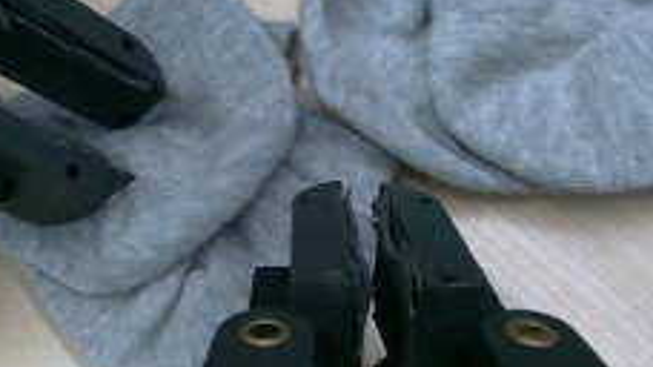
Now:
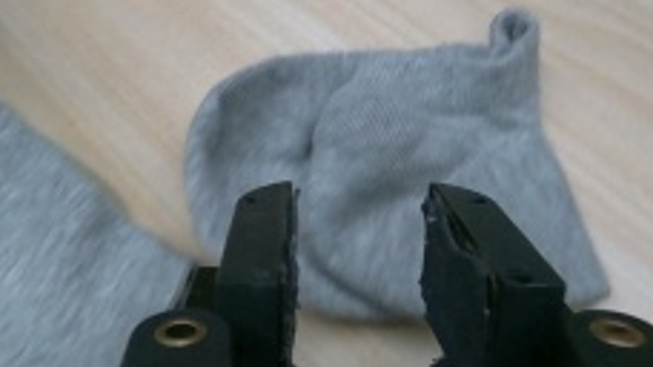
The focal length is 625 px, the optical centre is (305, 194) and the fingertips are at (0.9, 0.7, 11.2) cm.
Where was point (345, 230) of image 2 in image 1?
[468, 98]
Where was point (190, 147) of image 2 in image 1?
out of view
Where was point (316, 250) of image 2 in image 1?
[439, 114]
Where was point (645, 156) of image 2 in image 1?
out of view
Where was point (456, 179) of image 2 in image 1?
[589, 52]
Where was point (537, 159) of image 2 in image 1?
out of view
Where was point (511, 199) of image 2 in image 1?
out of view
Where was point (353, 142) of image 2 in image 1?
[479, 3]
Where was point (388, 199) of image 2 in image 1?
[512, 70]
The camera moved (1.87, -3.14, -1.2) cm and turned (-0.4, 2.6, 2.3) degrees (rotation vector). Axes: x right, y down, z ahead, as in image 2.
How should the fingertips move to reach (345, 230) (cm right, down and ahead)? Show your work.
In image 1: (468, 98)
Lens distortion: small
With the camera's turn undone = (468, 98) rotated by (0.4, -2.6, -2.3) degrees = (434, 89)
Disparity in y = 89 - 230 = -141 px
Pixels from centre = 89 - 194 = -105 px
Depth = (focal length * move down - pixels from centre * move ahead) / disparity = (625 * (-3.14) - (-105) * (-1.2)) / (-141) = (-1962.5 - 126) / (-141) = -2088.5 / (-141) = 14.8 cm
Right of the camera = (x - centre x) * depth / focal length = (345 - 305) * 14.8 / 625 = 0.9 cm
Down from the camera = (y - centre y) * depth / focal length = (230 - 194) * 14.8 / 625 = 0.9 cm
From the fingertips = (right, down, depth) - fingertips = (0.9, 0.9, 14.8) - (0.9, 0.7, 11.2) = (0.0, 0.2, 3.6) cm
Between the fingers? no
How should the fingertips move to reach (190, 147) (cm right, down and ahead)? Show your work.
In image 1: out of view, so can't triangulate
Depth ~ 14.5 cm
Right of the camera = (x - centre x) * depth / focal length = (190 - 305) * 14.5 / 625 = -2.7 cm
Down from the camera = (y - centre y) * depth / focal length = (147 - 194) * 14.5 / 625 = -1.1 cm
From the fingertips = (right, down, depth) - fingertips = (-2.7, -1.1, 14.5) - (0.9, 0.7, 11.2) = (-3.6, -1.8, 3.3) cm
Between the fingers? no
